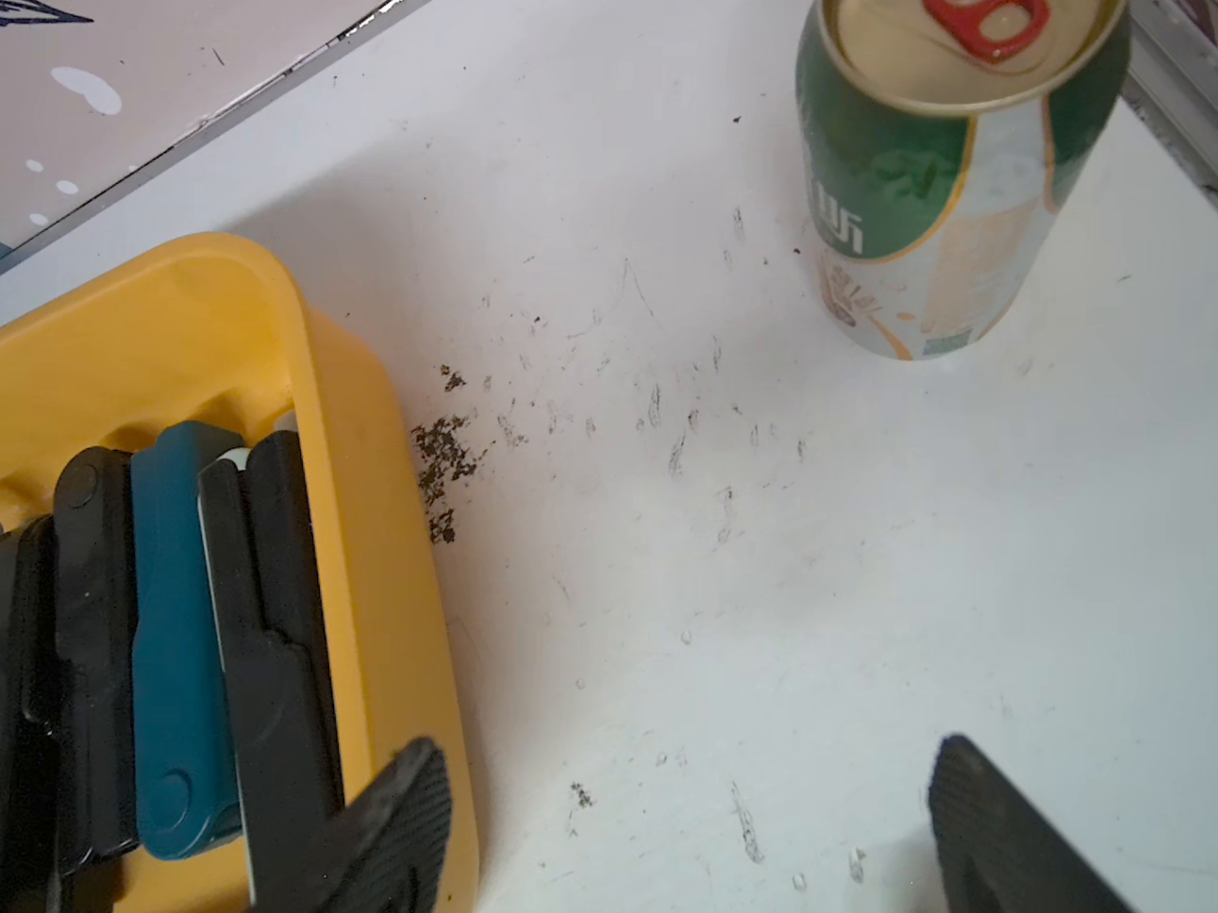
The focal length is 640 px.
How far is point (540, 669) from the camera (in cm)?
22.2
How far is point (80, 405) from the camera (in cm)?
24.7
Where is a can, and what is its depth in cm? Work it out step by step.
Position in the image: (960, 67)
Opposite edges: (797, 54), (1089, 151)
Size in the image = sqrt((1089 - 797)**2 + (151 - 54)**2) = 308 px
Actual size ~ 6.0 cm
Depth = focal length * actual size / size in the image = 640 * 6.0 / 308 = 12.5 cm
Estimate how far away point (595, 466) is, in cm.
23.6
